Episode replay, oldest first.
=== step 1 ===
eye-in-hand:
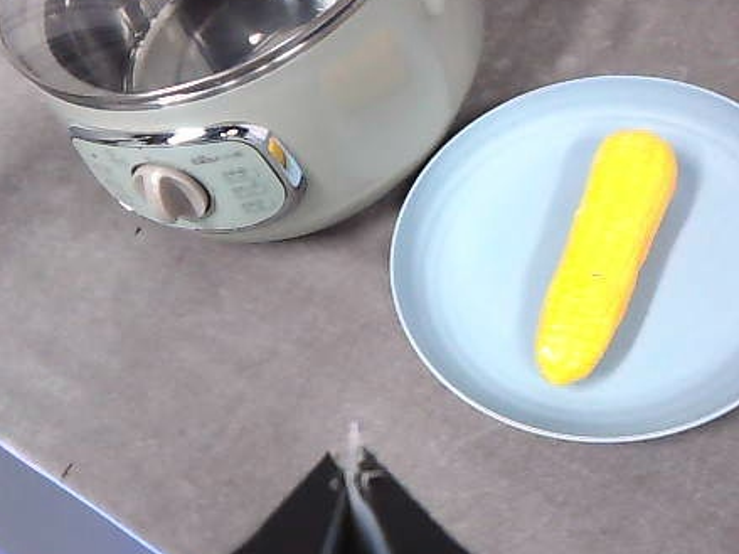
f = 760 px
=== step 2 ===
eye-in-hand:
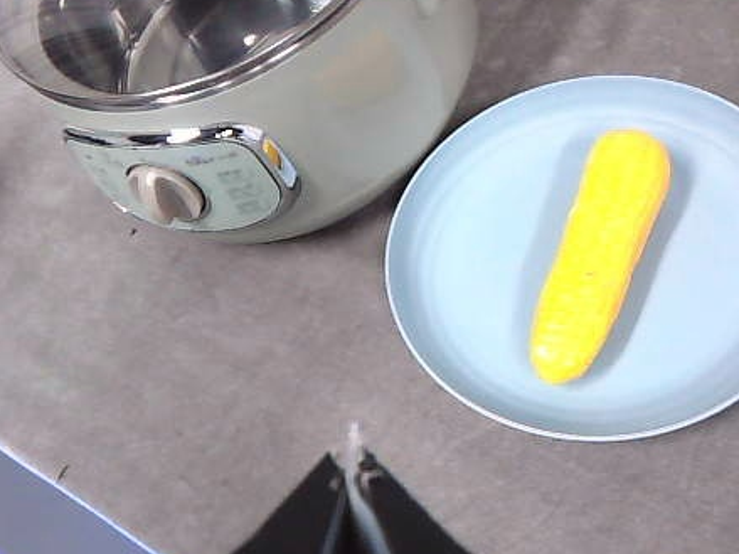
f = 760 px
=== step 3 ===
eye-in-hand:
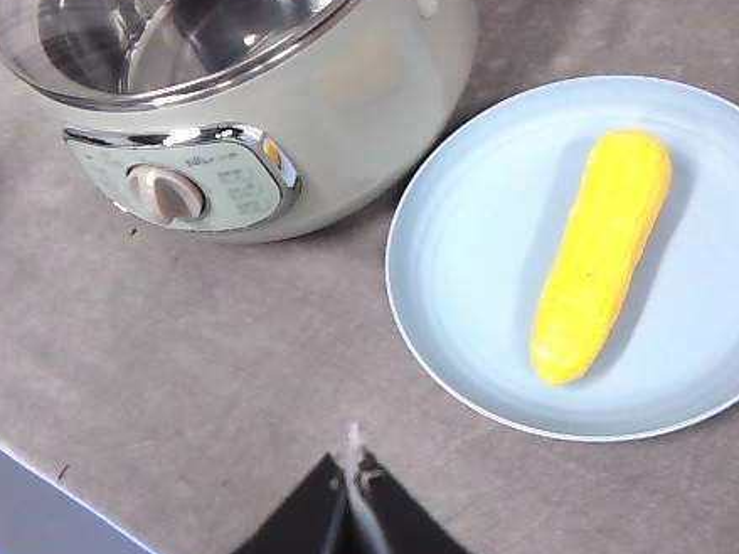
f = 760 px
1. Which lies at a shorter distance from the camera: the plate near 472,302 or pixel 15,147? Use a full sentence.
Between the plate near 472,302 and pixel 15,147, the one closer to the camera is the plate near 472,302.
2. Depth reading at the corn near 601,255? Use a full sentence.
The corn near 601,255 sits 13.7 inches from the camera.
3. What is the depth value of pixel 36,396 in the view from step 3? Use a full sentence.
The distance between the camera and pixel 36,396 in the view from step 3 comes out to 17.6 inches.
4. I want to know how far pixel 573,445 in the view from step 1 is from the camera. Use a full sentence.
Pixel 573,445 in the view from step 1 lies at roughly 13.7 inches from the camera.
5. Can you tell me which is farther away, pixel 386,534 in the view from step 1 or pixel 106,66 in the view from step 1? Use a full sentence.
From the camera's viewpoint, the farther of pixel 386,534 in the view from step 1 and pixel 106,66 in the view from step 1 is pixel 106,66 in the view from step 1.
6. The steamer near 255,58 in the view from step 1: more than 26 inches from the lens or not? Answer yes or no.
No
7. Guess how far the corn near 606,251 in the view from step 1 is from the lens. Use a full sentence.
The z-distance from the camera to the corn near 606,251 in the view from step 1 is 13.8 inches.
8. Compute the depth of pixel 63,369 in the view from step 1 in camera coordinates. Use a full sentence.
The z-distance from the camera to pixel 63,369 in the view from step 1 is 17.8 inches.
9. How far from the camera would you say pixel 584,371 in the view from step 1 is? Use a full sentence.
The range from the camera to pixel 584,371 in the view from step 1 is 13.4 inches.
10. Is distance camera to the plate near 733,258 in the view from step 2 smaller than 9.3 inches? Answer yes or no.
No
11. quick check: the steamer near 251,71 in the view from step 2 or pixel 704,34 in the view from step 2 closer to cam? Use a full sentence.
Depth-wise, of the steamer near 251,71 in the view from step 2 and pixel 704,34 in the view from step 2, the nearer is the steamer near 251,71 in the view from step 2.
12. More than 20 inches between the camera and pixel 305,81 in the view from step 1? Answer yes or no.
No
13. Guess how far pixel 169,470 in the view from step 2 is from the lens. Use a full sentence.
From where the picture was taken, pixel 169,470 in the view from step 2 is about 15.7 inches away.
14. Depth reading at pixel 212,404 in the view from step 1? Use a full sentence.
The image puts pixel 212,404 in the view from step 1 at a depth of 16.3 inches.
